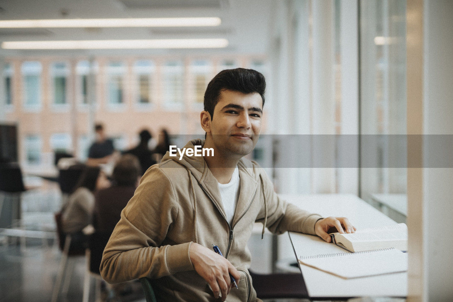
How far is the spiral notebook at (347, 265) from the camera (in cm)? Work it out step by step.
Opposite edges: (299, 262), (406, 253)
Real size ≈ 32.5 cm
Size in pixels = √((406 - 299)² + (262 - 253)²) = 107 px
Focal length ≈ 330 px
Distance from the camera = focal length × real size / size in pixels = 330 × 32.5 / 107 = 100.2 cm
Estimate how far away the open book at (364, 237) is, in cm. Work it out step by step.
Opposite edges: (331, 238), (407, 237)
Real size ≈ 26.2 cm
Size in pixels = √((407 - 331)² + (238 - 237)²) = 76 px
Distance from the camera = focal length × real size / size in pixels = 330 × 26.2 / 76 = 113.8 cm
